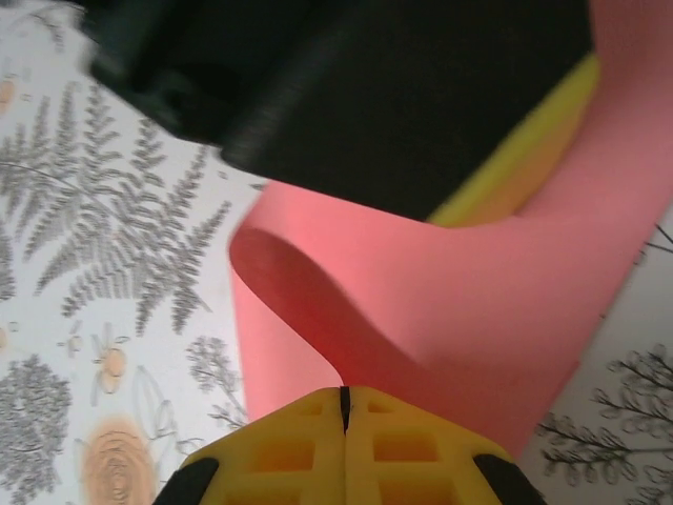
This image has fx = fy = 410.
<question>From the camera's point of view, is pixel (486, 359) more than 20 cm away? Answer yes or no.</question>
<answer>no</answer>
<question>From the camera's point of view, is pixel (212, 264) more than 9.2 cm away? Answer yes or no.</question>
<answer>yes</answer>
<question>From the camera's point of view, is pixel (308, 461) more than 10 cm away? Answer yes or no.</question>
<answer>no</answer>
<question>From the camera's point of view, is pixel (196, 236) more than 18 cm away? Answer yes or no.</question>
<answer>no</answer>
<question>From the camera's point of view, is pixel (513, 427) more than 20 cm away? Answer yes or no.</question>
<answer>no</answer>
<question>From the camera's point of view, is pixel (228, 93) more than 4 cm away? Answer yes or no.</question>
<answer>yes</answer>
